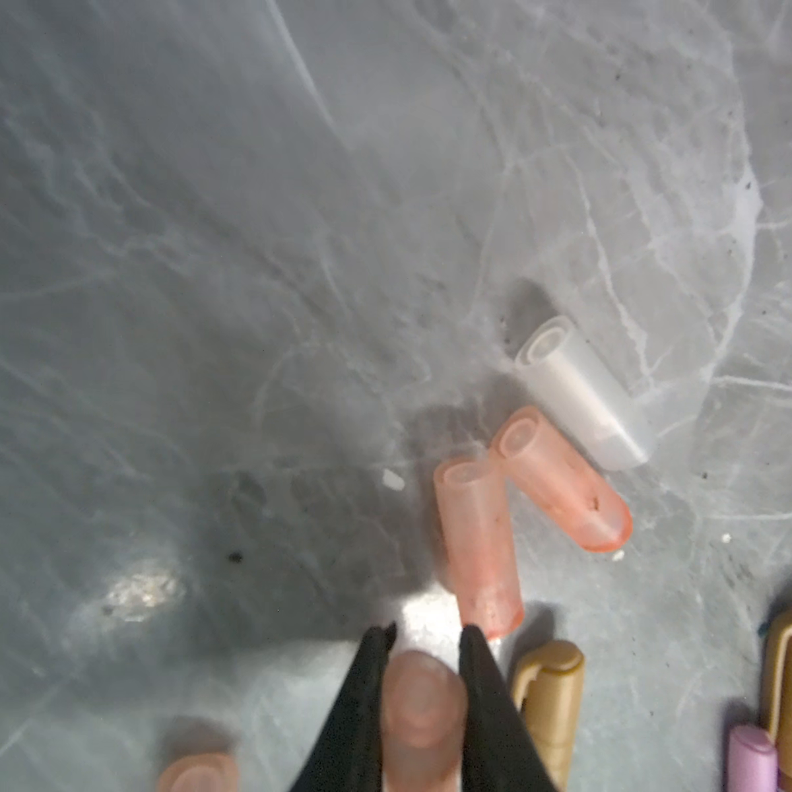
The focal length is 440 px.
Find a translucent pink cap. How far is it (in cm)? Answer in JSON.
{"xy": [753, 754], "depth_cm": 13.9}
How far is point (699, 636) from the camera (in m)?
0.139
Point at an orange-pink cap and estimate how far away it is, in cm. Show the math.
Position in the image: (542, 460)
Edge pixels: (505, 423), (621, 546)
Span in pixels = √((621 − 505)² + (546 − 423)²) = 169 px
True span ≈ 3.9 cm
Depth = focal length × true span / span in pixels = 440 × 3.9 / 169 = 10.2 cm
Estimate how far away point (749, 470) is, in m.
0.134
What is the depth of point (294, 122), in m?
0.083
